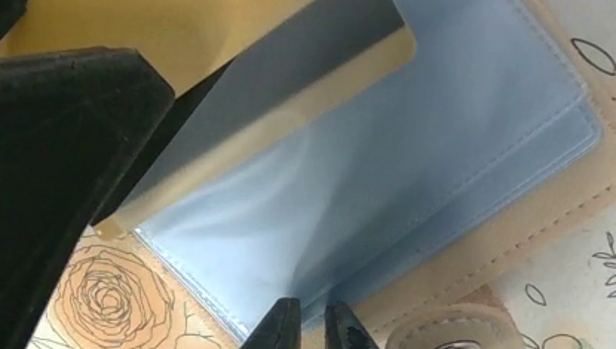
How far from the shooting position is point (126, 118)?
10.4cm

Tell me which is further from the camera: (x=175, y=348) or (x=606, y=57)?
(x=175, y=348)

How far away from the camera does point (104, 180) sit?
0.344 ft

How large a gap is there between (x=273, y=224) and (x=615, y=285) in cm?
7.5

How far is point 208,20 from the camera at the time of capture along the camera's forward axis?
0.133 metres

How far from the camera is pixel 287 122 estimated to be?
135 millimetres

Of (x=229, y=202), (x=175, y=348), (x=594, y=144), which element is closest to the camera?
(x=594, y=144)

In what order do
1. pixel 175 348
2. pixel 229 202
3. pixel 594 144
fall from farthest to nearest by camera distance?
pixel 175 348 > pixel 229 202 > pixel 594 144

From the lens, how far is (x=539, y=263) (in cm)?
13.7

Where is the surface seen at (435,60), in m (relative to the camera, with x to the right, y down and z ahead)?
(0.024, -0.022, 0.125)

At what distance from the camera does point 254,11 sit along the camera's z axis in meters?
0.130

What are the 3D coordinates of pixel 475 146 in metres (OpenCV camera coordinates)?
(0.033, -0.005, 0.128)

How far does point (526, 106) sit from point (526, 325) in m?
0.051

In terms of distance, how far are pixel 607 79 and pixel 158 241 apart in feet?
0.341

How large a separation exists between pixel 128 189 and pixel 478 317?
0.273 feet

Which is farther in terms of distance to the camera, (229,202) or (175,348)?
(175,348)

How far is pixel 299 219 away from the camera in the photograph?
142mm

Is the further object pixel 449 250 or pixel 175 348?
pixel 175 348

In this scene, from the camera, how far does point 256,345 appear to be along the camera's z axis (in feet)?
0.362

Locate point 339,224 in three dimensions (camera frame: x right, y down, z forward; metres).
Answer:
(0.007, 0.011, 0.141)

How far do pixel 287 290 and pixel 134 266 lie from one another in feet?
0.138

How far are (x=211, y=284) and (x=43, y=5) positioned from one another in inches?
2.85

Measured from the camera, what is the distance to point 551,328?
0.140m
